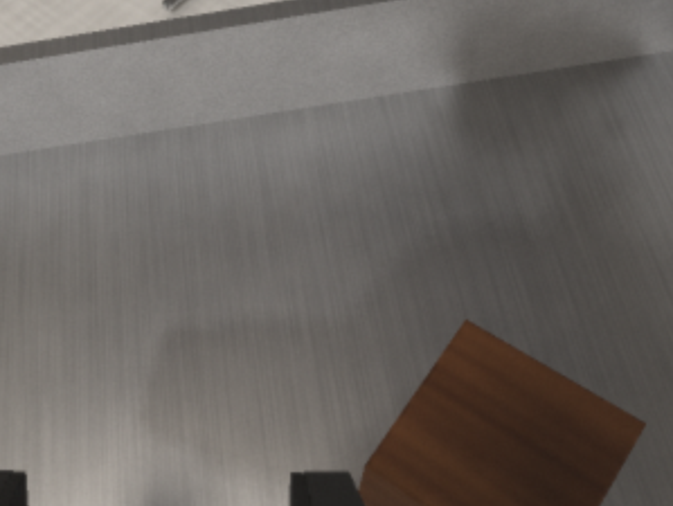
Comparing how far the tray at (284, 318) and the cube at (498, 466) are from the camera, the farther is the tray.
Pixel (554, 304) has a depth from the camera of 20 centimeters.
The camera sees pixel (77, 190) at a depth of 22 centimeters.
